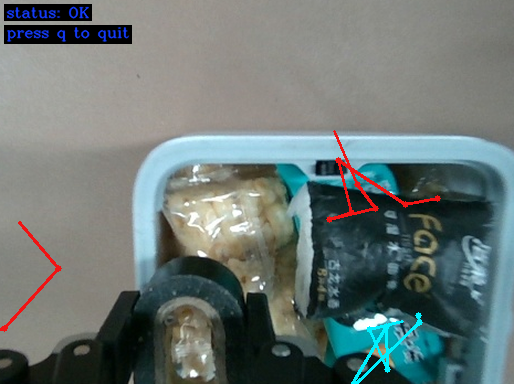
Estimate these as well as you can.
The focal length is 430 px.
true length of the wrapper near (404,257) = 7.7 cm
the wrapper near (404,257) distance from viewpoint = 16.2 cm
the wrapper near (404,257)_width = 4.7 cm
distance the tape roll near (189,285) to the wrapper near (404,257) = 8.3 cm
